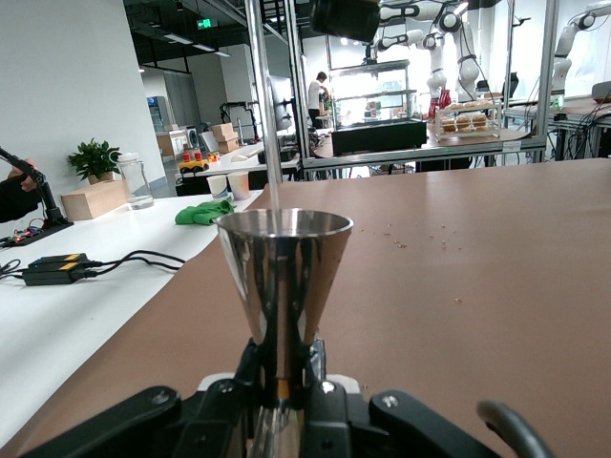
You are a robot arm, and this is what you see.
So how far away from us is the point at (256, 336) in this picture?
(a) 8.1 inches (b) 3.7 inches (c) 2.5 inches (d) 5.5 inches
d
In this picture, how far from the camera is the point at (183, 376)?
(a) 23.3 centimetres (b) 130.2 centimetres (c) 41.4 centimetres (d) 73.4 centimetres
c
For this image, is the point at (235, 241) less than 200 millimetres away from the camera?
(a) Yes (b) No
a
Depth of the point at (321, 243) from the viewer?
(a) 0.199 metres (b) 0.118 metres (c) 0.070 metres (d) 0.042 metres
b
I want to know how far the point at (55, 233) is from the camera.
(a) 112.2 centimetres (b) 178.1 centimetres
a
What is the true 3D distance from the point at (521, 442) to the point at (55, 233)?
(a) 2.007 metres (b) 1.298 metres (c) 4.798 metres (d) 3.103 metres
b
